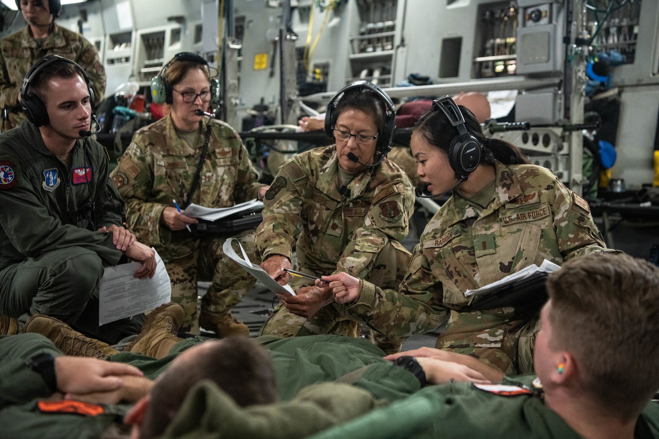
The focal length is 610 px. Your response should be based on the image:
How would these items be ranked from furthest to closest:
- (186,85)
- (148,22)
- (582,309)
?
(148,22) > (186,85) > (582,309)

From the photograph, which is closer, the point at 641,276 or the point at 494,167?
the point at 641,276

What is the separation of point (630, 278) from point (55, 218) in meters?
2.03

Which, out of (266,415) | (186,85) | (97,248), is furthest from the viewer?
(186,85)

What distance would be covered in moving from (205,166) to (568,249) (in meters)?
1.91

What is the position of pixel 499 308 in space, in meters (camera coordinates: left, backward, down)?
(-0.54, -1.92, 0.28)

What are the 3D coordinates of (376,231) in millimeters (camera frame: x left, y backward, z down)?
(-180, -2338, 47)

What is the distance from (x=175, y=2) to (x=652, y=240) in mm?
6237

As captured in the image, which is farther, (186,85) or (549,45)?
(549,45)

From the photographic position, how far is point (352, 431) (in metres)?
0.84

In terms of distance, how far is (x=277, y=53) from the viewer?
671cm

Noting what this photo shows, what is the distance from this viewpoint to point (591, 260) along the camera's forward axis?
1.16 m

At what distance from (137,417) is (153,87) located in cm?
247

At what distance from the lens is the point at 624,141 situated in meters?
4.80

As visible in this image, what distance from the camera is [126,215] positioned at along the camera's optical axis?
3033 millimetres

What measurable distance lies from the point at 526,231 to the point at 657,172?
3.17m

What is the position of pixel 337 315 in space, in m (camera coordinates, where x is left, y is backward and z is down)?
(-0.03, -2.39, 0.38)

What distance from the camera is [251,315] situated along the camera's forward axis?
347 centimetres

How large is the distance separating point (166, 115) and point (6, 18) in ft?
19.9

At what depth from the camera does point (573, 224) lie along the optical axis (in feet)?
5.96

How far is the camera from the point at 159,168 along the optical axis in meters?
3.03

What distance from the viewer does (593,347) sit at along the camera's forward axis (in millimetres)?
1065

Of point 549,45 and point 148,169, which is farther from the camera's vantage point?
point 549,45
